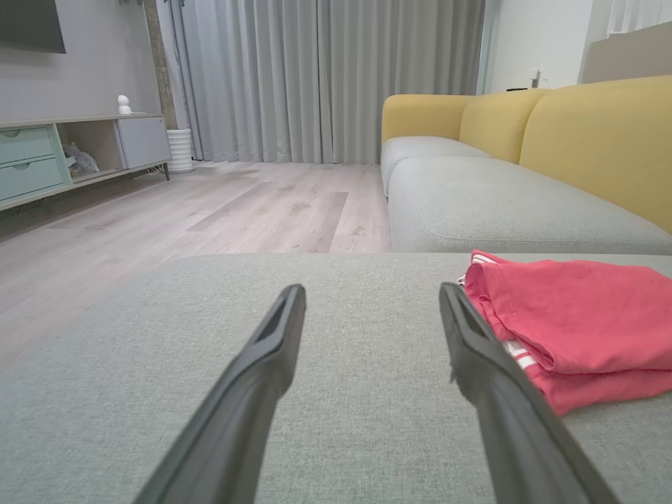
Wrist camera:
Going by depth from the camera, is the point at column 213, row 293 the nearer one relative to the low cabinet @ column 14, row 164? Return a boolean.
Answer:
True
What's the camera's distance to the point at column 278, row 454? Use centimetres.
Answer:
19.6cm or so.
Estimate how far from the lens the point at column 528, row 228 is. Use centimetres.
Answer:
Roughly 63.8cm.
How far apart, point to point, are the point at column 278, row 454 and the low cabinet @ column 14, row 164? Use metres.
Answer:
Estimated: 2.072m.
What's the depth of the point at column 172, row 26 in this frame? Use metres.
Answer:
3.313m or so.
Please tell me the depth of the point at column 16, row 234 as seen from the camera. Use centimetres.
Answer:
It's about 168.7cm away.
